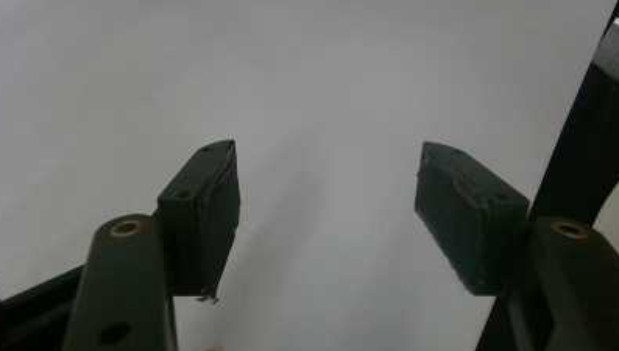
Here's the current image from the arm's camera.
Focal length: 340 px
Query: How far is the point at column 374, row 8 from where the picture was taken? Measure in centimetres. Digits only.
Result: 21.1
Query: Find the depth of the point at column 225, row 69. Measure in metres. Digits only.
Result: 0.178
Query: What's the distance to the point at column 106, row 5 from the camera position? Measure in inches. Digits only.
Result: 7.0
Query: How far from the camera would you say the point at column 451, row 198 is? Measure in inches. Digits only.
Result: 3.5
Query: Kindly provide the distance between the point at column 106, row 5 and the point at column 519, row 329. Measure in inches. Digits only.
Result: 8.8
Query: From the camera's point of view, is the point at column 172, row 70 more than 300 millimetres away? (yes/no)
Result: No
